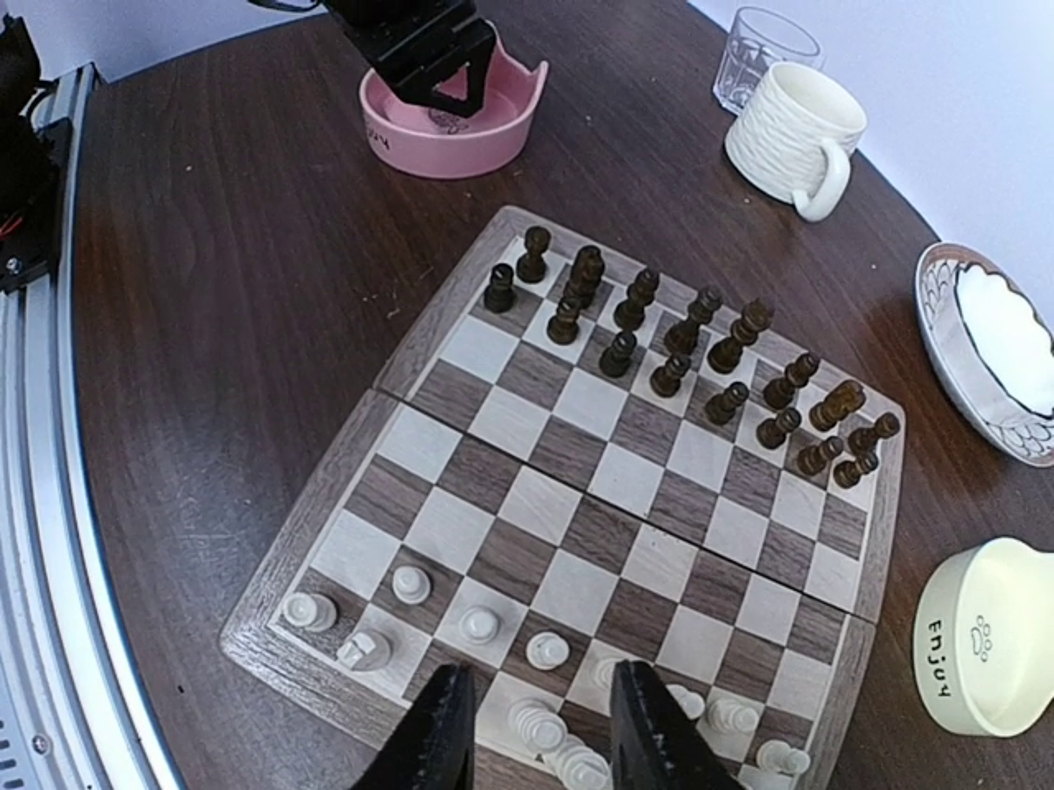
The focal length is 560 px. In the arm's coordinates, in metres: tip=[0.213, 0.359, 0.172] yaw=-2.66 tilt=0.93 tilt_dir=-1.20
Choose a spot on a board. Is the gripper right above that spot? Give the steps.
Board: at (568, 501)
Spot straight below the gripper: (495, 680)
Error right in the picture ≈ 0.031 m
Error up in the picture ≈ 0.080 m
Picture right, in the arm's axes = (cos(yaw), sin(yaw)) = (cos(-2.66), sin(-2.66)) = (-0.886, -0.463)
Picture up, in the arm's axes = (-sin(yaw), cos(yaw)) = (0.463, -0.886)
Move = error right · picture right + error up · picture up = 0.031 · (-0.886, -0.463) + 0.080 · (0.463, -0.886) = (0.010, -0.085) m
Target = tip + move = (0.213, 0.359) + (0.010, -0.085) = (0.223, 0.274) m
Length of the move = √(0.010² + (-0.085)²) = 0.086 m
Lined up (within 0.02 m)? 0.086 ≥ 0.02, so no
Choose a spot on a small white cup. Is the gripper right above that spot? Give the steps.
Small white cup: at (796, 135)
Spot straight below the gripper: (495, 680)
Error right in the picture ≈ 0.208 m
Error up in the picture ≈ 0.340 m
Picture right, in the arm's axes = (cos(yaw), sin(yaw)) = (cos(-2.66), sin(-2.66)) = (-0.886, -0.463)
Picture up, in the arm's axes = (-sin(yaw), cos(yaw)) = (0.463, -0.886)
Move = error right · picture right + error up · picture up = 0.208 · (-0.886, -0.463) + 0.340 · (0.463, -0.886) = (-0.027, -0.398) m
Target = tip + move = (0.213, 0.359) + (-0.027, -0.398) = (0.186, -0.039) m
Length of the move = √((-0.027)² + (-0.398)²) = 0.399 m
Lined up (within 0.02 m)? 0.399 ≥ 0.02, so no
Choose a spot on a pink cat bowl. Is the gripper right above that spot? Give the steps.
Pink cat bowl: at (430, 144)
Spot straight below the gripper: (495, 680)
Error right in the picture ≈ -0.052 m
Error up in the picture ≈ 0.304 m
Picture right, in the arm's axes = (cos(yaw), sin(yaw)) = (cos(-2.66), sin(-2.66)) = (-0.886, -0.463)
Picture up, in the arm's axes = (-sin(yaw), cos(yaw)) = (0.463, -0.886)
Move = error right · picture right + error up · picture up = -0.052 · (-0.886, -0.463) + 0.304 · (0.463, -0.886) = (0.187, -0.245) m
Target = tip + move = (0.213, 0.359) + (0.187, -0.245) = (0.400, 0.114) m
Length of the move = √(0.187² + (-0.245)²) = 0.308 m
Lined up (within 0.02 m)? 0.308 ≥ 0.02, so no
